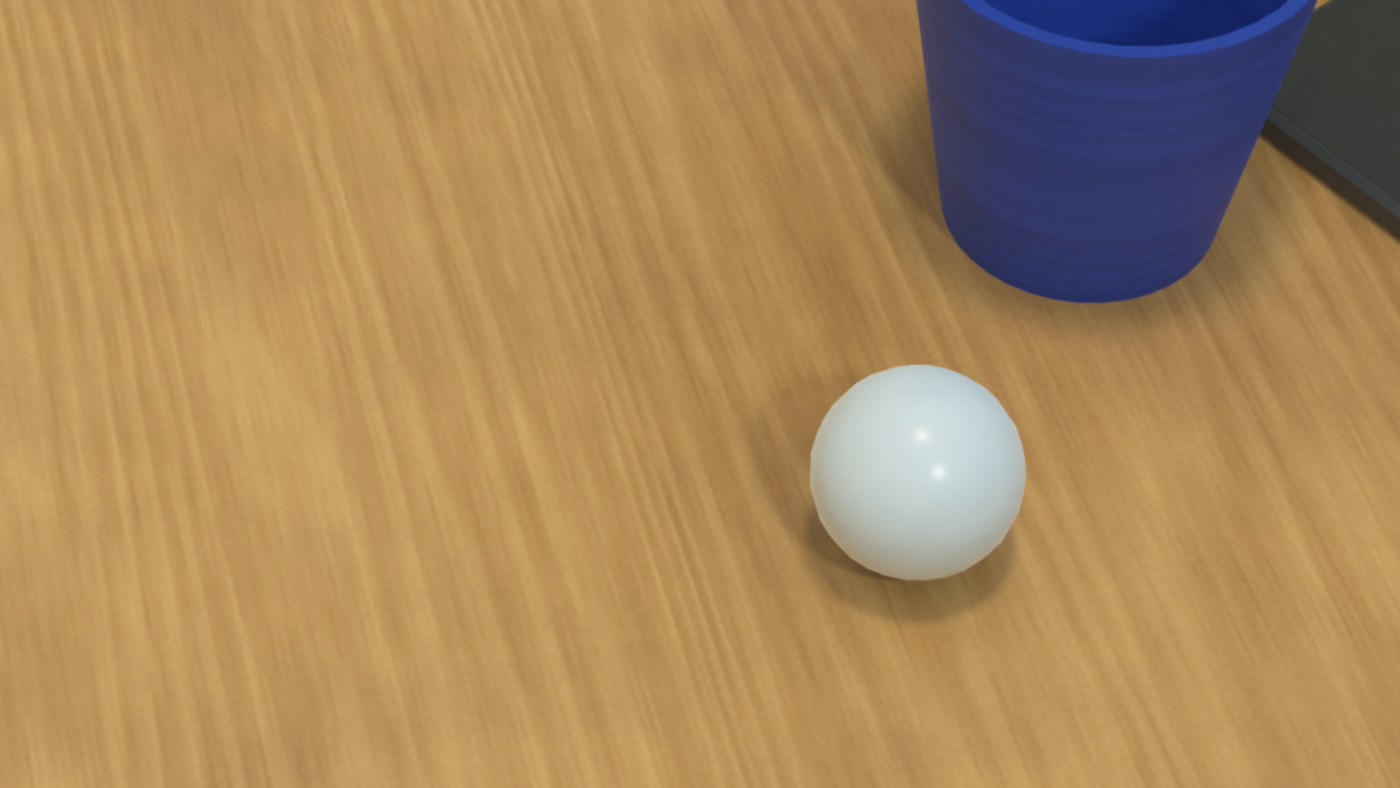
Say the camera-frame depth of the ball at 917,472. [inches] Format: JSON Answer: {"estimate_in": 22.5}
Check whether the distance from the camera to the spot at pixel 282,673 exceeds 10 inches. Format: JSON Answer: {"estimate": true}
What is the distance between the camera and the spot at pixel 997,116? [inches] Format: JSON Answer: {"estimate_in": 24.1}
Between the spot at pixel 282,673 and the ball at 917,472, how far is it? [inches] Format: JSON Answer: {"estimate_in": 4.8}
